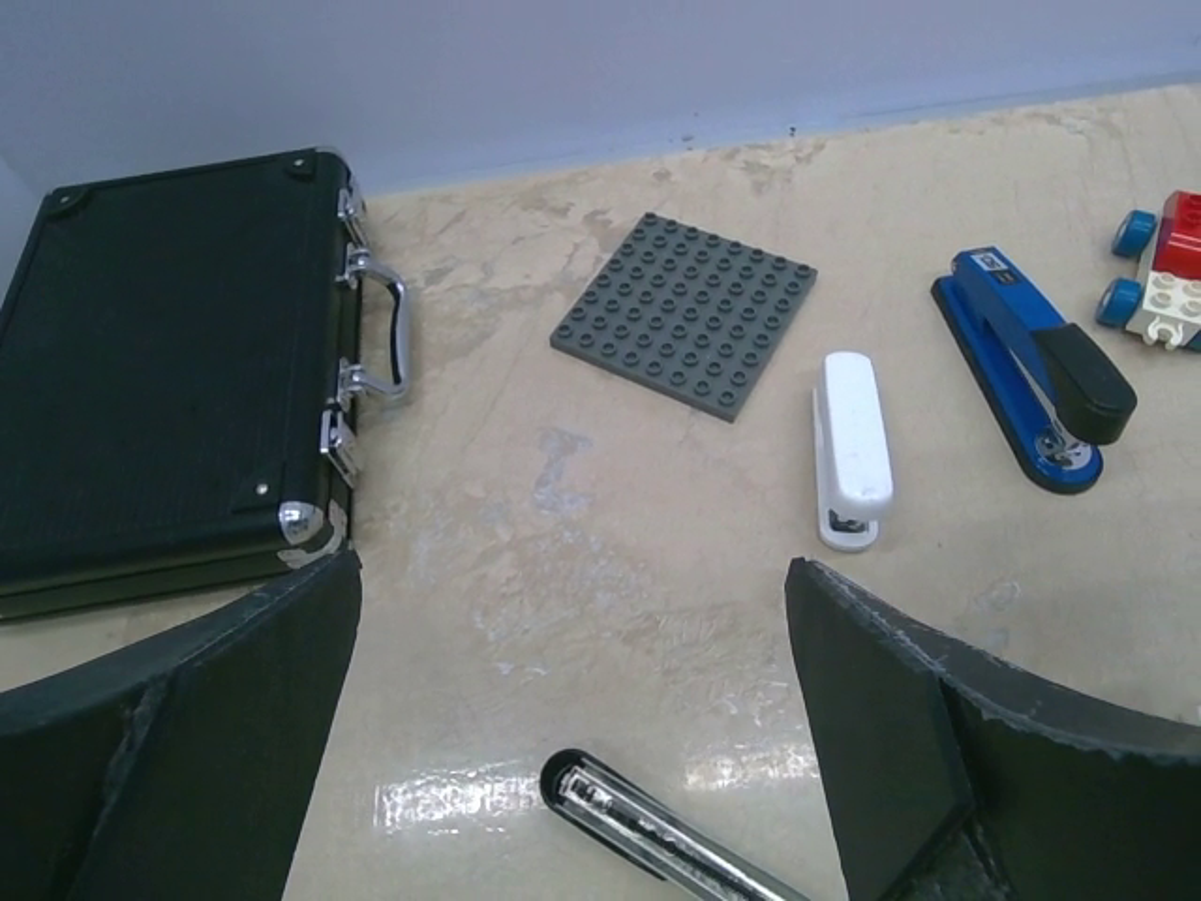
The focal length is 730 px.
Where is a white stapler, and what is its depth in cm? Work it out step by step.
Location: (849, 421)
Opposite edges: (847, 351), (858, 550)
Apparent size = sqrt((858 - 847)**2 + (550 - 351)**2) = 199 px
Physical size ~ 10.8 cm
Distance = focal length * physical size / apparent size = 730 * 10.8 / 199 = 39.6 cm
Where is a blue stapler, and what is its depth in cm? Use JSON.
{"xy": [1061, 402], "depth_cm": 36.6}
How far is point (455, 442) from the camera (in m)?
0.43
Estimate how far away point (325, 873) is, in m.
0.32
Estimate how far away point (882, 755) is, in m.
0.10
